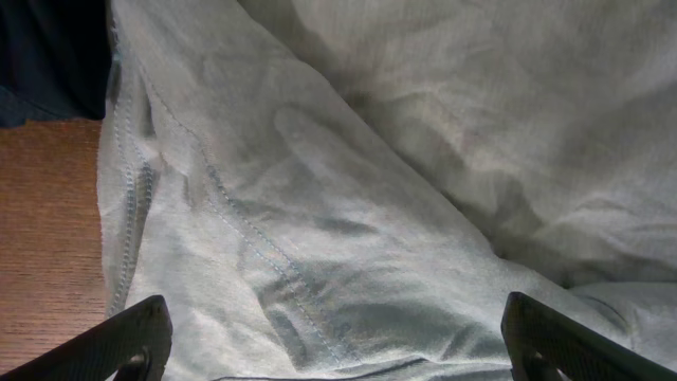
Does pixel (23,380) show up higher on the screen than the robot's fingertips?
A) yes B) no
B
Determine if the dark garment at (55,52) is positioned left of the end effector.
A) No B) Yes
B
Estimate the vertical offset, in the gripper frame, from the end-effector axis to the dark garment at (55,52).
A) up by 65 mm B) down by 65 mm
A
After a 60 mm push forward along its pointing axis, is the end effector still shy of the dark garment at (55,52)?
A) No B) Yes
A
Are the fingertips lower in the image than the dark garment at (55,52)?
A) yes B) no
A
